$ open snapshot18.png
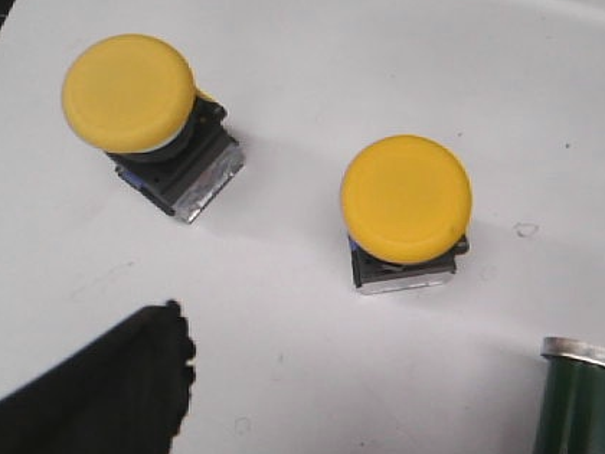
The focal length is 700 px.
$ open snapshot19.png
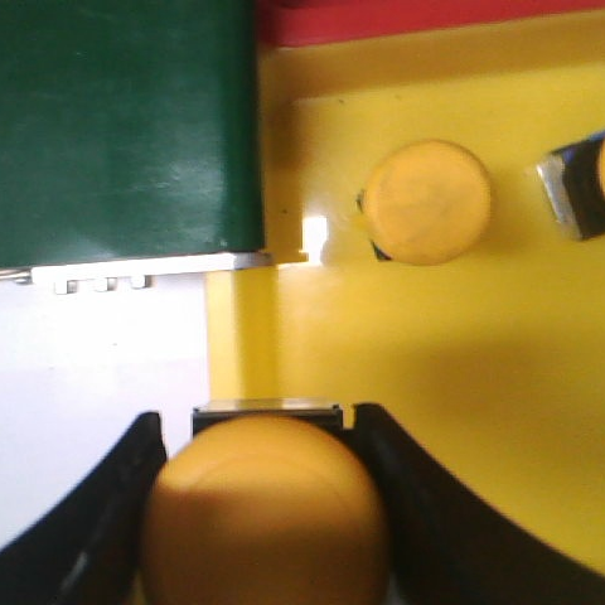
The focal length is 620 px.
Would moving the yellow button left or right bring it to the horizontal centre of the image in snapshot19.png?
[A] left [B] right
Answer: [A] left
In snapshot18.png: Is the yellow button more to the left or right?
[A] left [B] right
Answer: [B] right
